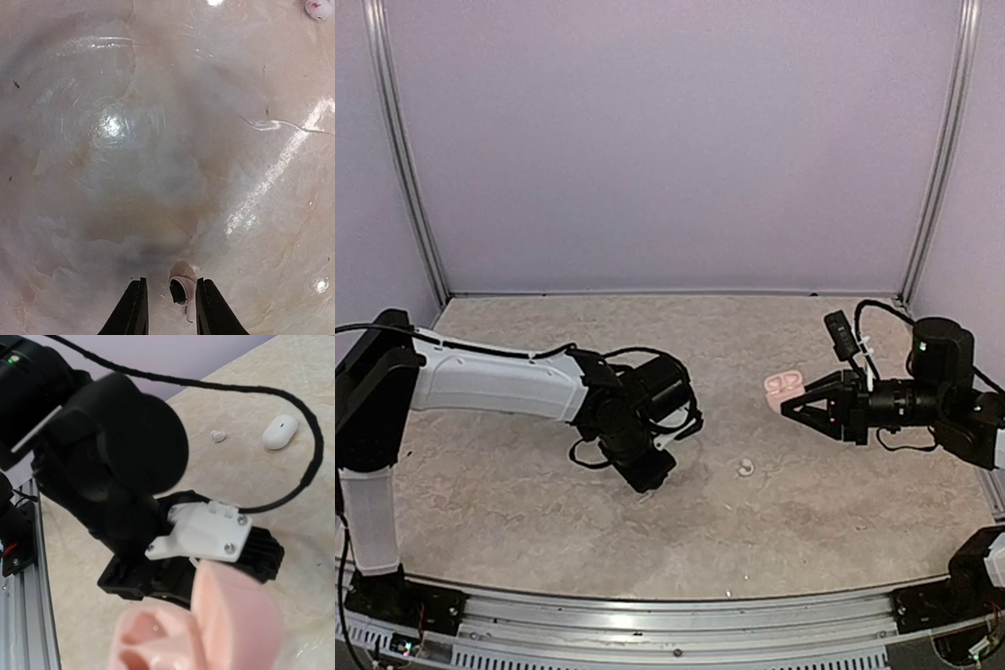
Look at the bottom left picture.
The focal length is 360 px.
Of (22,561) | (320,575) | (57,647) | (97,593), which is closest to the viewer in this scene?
(320,575)

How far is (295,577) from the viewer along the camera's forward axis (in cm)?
34.0

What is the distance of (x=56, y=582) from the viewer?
1.618ft

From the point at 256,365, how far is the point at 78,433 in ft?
2.099

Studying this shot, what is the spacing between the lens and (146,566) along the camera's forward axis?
270 millimetres

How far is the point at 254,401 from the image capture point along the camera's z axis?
2.031ft

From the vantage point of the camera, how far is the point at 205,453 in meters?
0.566

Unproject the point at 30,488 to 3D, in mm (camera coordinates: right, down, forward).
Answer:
(-311, -33, 777)

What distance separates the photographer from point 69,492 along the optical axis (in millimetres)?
247

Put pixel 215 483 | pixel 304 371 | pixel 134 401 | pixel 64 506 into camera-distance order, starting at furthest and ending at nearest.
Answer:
pixel 304 371, pixel 215 483, pixel 64 506, pixel 134 401

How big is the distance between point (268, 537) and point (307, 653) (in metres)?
0.126

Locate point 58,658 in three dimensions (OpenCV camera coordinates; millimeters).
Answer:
(-128, 185, 390)

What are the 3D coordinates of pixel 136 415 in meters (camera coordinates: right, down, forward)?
(-0.016, -0.047, 0.189)

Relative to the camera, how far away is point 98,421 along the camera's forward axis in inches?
6.92

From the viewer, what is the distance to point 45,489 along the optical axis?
0.248 m

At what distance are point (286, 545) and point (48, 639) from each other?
30.8 cm

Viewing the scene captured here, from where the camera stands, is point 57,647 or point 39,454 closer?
point 39,454

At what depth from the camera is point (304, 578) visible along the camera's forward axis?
13.16 inches

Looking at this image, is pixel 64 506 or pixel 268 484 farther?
pixel 268 484

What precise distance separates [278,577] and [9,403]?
0.948 feet

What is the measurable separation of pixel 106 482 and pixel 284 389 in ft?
1.676

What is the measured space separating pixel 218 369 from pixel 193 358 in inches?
2.76

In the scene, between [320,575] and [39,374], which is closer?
[39,374]
